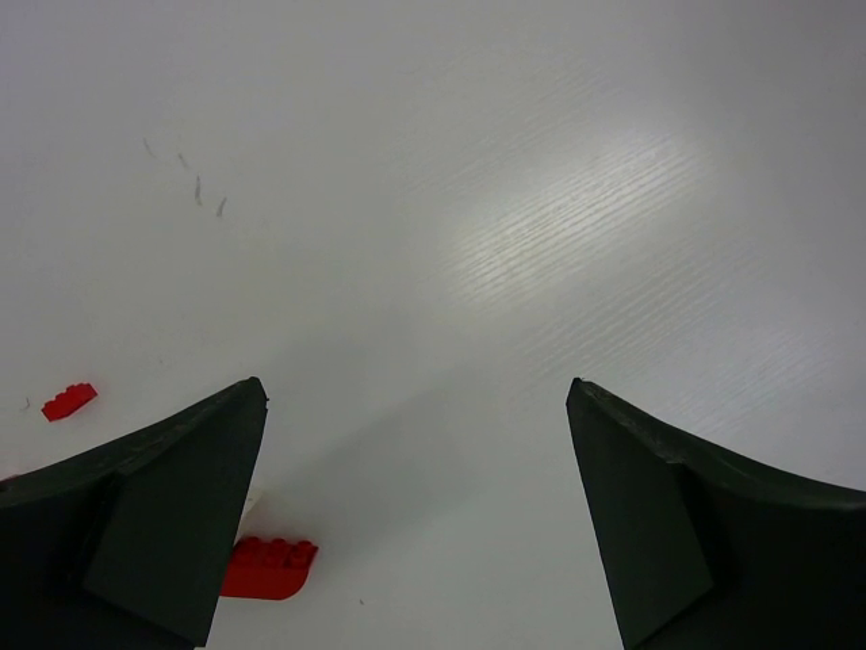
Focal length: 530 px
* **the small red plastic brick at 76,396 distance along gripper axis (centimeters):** 8.8
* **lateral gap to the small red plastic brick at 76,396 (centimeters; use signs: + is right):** -20.6
